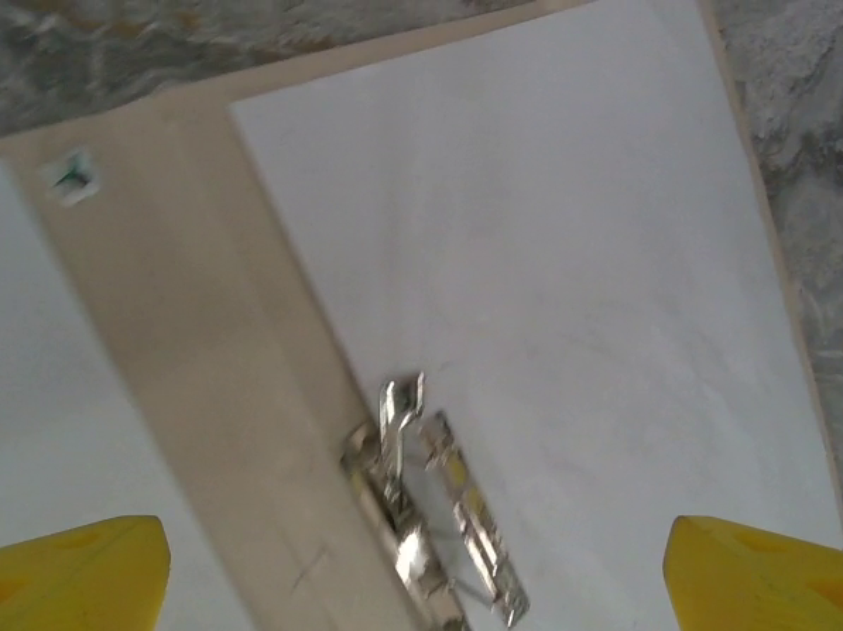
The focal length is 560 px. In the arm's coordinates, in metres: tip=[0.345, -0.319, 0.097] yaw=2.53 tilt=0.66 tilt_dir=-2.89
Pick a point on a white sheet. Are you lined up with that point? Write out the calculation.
White sheet: pixel (518, 211)
Going straight down, the gripper lands at: (297, 469)
Gap right in the image ≈ 0.078 m
Gap up in the image ≈ 0.085 m
Image right, in the arm's axes = (cos(yaw), sin(yaw)) = (cos(2.53), sin(2.53)) = (-0.819, 0.574)
Image up, in the arm's axes = (-sin(yaw), cos(yaw)) = (-0.574, -0.819)
Move = gap right × image right + gap up × image up = 0.078 × (-0.819, 0.574) + 0.085 × (-0.574, -0.819) = (-0.113, -0.025) m
New position = tip + move = (0.345, -0.319) + (-0.113, -0.025) = (0.232, -0.344) m
Length of the move = √((-0.113)² + (-0.025)²) = 0.116 m
Lined up (within 0.02 m)? 0.116 ≥ 0.02, so no
